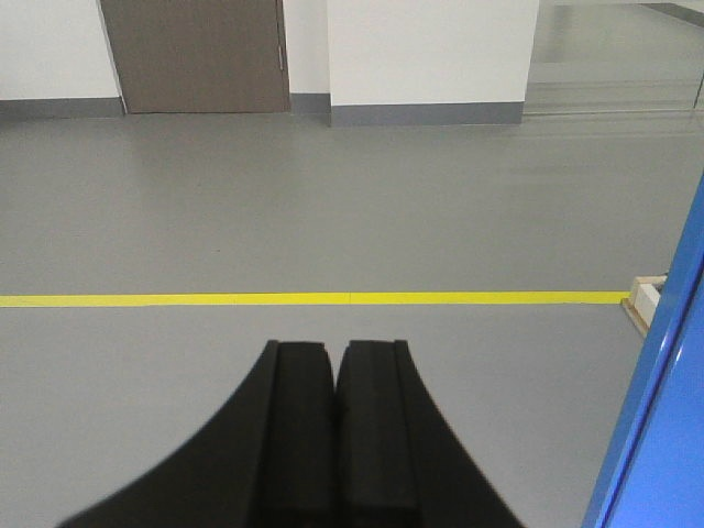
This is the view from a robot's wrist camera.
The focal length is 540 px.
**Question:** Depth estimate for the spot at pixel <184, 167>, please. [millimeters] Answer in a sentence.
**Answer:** The z-distance from the camera to the spot at pixel <184, 167> is 2432 millimeters.

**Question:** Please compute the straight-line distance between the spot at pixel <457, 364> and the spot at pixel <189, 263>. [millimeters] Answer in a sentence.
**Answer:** The Euclidean distance from the spot at pixel <457, 364> to the spot at pixel <189, 263> measures 917 millimeters.

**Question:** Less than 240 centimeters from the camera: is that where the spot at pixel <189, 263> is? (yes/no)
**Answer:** Yes.

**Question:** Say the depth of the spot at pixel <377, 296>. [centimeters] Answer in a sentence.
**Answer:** Looking through the camera, the spot at pixel <377, 296> is about 157.4 centimeters away.

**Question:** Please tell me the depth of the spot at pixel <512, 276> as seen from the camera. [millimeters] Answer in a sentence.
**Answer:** The spot at pixel <512, 276> sits 1625 millimeters from the camera.

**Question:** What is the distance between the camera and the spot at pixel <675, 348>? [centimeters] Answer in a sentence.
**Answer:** From the lens, the spot at pixel <675, 348> is about 63.6 centimeters away.

